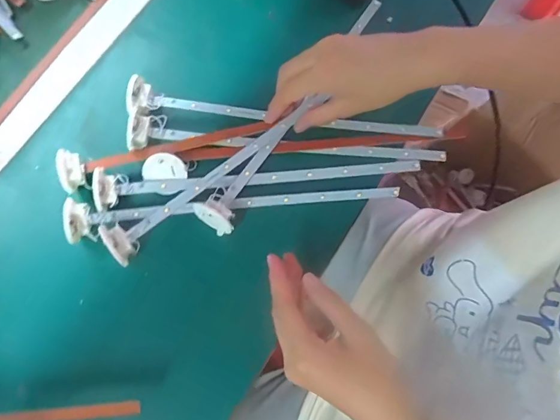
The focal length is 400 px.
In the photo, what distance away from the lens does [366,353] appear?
0.282 meters

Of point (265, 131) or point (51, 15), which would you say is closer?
point (265, 131)

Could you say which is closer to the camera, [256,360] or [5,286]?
[5,286]

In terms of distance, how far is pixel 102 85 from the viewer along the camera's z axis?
15.50 inches

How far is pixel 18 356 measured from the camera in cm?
32.0

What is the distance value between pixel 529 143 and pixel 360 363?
0.769m

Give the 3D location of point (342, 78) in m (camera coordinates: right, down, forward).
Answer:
(0.047, -0.101, 0.317)

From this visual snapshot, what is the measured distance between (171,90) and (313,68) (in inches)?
6.58

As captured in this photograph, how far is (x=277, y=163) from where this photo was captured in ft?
1.234

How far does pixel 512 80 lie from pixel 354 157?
0.136 meters

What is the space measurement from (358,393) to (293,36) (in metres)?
0.348

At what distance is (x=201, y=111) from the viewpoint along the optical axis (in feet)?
1.237

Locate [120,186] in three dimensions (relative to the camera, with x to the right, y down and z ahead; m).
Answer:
(-0.143, -0.021, 0.348)

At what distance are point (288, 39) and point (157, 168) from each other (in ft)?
0.661

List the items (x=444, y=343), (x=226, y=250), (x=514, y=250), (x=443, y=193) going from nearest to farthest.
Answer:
(x=514, y=250) < (x=444, y=343) < (x=226, y=250) < (x=443, y=193)

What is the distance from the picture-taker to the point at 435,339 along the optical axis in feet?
1.245

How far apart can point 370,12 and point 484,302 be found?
30.6cm

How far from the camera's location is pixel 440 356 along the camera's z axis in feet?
1.208

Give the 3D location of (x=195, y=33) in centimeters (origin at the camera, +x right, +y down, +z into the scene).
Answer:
(-8.8, -18.2, 41.4)

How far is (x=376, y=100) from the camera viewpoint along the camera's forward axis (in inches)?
13.16

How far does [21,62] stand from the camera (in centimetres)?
40.4

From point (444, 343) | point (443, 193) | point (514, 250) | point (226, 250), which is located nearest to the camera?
point (514, 250)

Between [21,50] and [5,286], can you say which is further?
[21,50]
